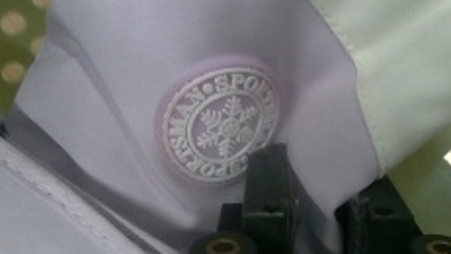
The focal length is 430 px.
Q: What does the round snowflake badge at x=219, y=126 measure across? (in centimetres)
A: My estimate is 2.6cm.
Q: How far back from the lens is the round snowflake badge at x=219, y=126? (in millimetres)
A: Estimated at 85mm.
